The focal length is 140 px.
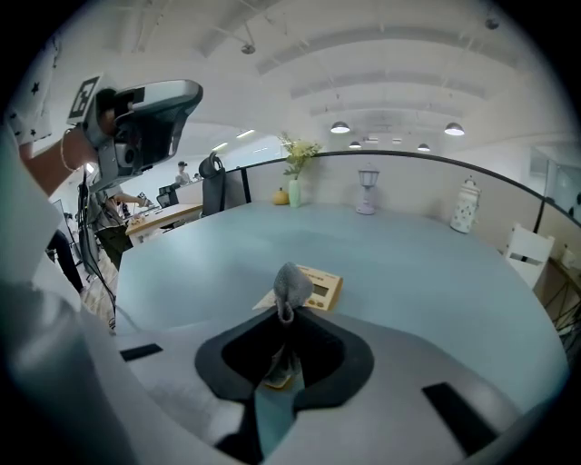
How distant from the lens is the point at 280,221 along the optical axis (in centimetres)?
49.2

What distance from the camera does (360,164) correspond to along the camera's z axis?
522 mm

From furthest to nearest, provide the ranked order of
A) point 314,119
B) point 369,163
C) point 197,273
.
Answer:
point 314,119, point 369,163, point 197,273

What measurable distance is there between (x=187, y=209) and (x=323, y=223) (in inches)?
48.56

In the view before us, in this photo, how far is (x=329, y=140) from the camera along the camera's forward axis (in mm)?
4917

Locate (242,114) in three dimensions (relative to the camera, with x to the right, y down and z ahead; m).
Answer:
(-1.083, -2.687, 2.345)

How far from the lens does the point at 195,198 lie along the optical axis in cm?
139.2

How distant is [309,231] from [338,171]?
0.386 meters

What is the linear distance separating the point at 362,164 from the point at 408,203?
10.30 inches

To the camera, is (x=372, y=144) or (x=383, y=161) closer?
(x=383, y=161)

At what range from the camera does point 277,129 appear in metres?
3.189

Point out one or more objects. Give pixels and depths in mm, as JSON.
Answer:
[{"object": "grey cloth", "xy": [291, 283], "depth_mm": 101}]

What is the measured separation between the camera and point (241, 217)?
58.2cm

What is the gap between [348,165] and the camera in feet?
1.808

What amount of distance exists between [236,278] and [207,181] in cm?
103.7

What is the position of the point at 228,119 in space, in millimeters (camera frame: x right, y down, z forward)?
(-1318, -2428, 2179)

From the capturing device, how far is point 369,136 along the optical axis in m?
4.426
